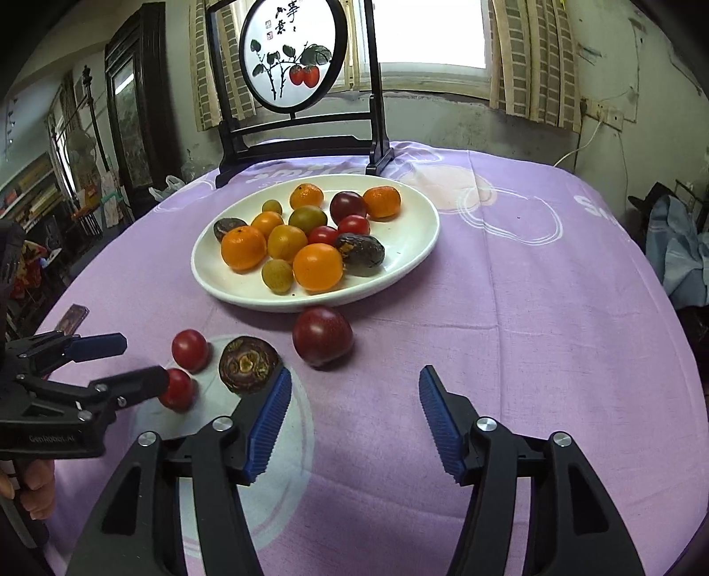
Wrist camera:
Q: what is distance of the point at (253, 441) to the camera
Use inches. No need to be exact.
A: 3in, roughly.
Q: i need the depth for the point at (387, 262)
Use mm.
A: Somewhere near 243mm.
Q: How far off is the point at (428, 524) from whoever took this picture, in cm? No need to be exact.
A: Its depth is about 10cm.
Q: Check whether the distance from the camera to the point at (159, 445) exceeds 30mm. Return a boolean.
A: true
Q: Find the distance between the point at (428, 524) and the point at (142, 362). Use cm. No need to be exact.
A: My estimate is 26cm.
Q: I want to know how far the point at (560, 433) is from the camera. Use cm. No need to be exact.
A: Approximately 6cm.
